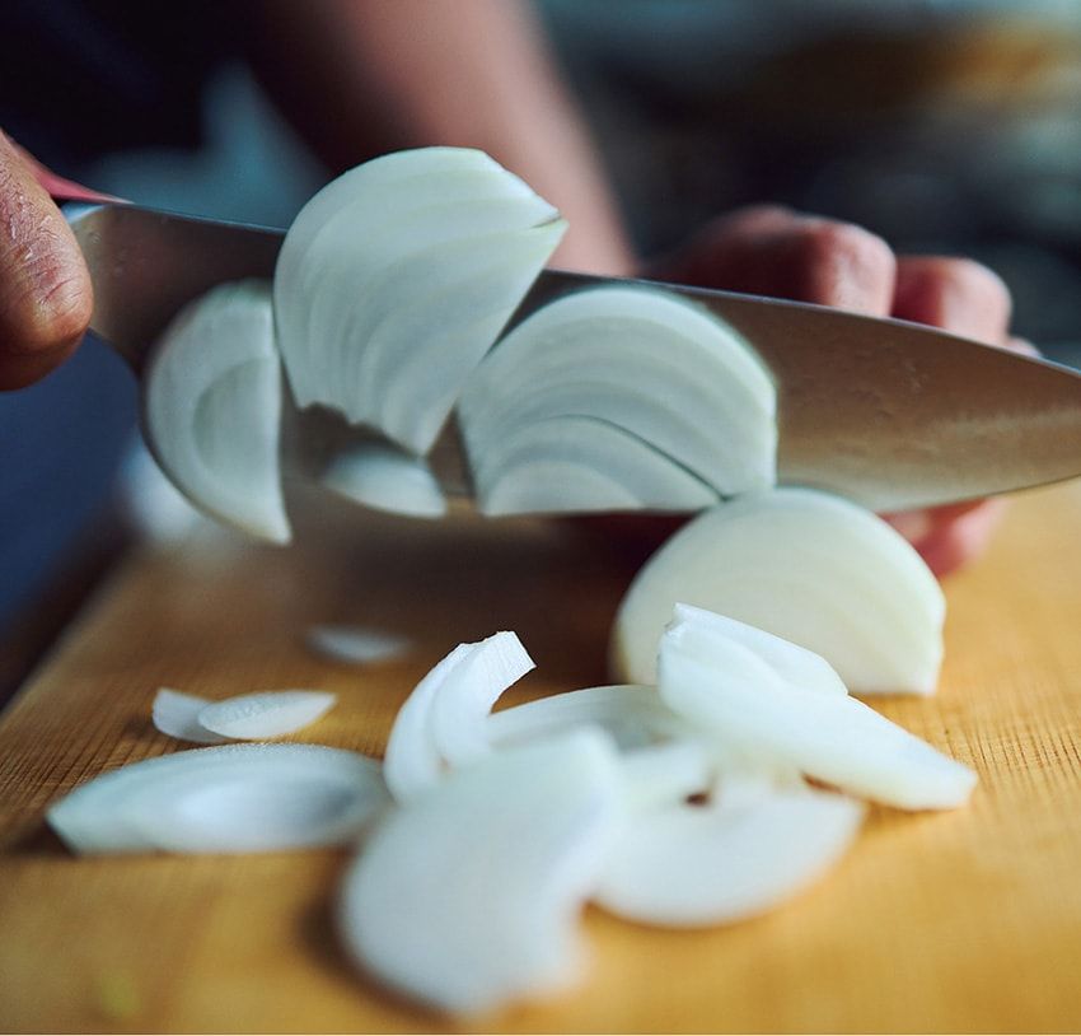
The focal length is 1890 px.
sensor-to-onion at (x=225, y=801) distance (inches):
12.9
